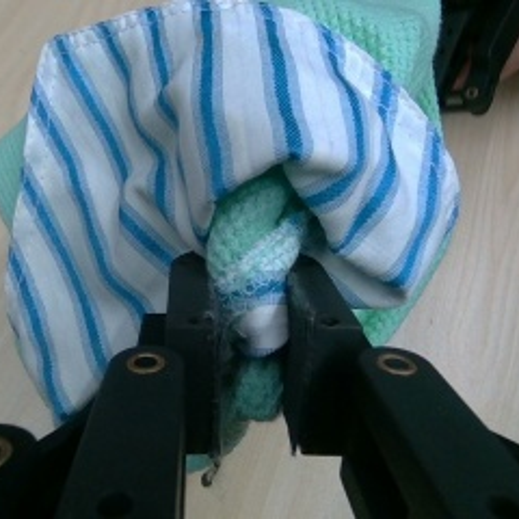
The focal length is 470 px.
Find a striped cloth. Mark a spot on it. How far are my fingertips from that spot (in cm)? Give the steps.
Where the fingertips would meet: pixel (243, 286), depth ≈ 11.2 cm
Striped cloth: pixel (206, 98), depth ≈ 8.4 cm
Forward = object depth - fingertip depth = 8.4 - 11.2 = -2.8 cm
Right of the fingertips ≈ -0.9 cm
Down from the fingertips ≈ -3.6 cm
Straight-line distance = sqrt(forward^2 + right^2 + down^2) = sqrt((-2.8)^2 + (-0.9)^2 + (-3.6)^2) = 4.6 cm
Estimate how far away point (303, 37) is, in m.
0.087
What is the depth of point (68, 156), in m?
0.111
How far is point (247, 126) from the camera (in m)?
0.082
